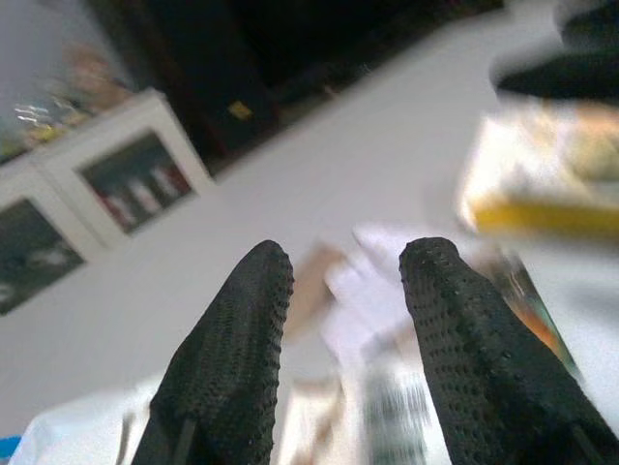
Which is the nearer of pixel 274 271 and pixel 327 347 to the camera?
pixel 274 271

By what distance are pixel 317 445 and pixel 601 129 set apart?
0.269 m

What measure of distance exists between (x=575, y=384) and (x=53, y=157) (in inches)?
45.87

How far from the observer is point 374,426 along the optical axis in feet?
0.626

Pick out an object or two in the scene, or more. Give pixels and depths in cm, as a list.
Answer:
- trash (387, 407): 19.7 cm

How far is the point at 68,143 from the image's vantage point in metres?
0.989

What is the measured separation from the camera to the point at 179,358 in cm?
6.4

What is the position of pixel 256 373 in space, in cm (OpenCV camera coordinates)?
(-0.9, 2.2, 6.3)

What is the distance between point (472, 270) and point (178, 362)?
5.8cm

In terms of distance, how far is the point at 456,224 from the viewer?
1.114 feet

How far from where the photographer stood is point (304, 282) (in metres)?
0.359

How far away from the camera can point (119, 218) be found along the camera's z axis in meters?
1.099

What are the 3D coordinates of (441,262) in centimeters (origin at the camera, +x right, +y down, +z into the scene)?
(2.7, 0.6, 8.2)

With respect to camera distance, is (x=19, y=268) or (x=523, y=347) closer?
(x=523, y=347)

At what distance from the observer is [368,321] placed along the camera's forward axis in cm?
28.2

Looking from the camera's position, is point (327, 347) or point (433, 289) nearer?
point (433, 289)

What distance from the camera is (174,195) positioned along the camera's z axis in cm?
116.7

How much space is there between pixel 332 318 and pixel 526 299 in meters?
0.139
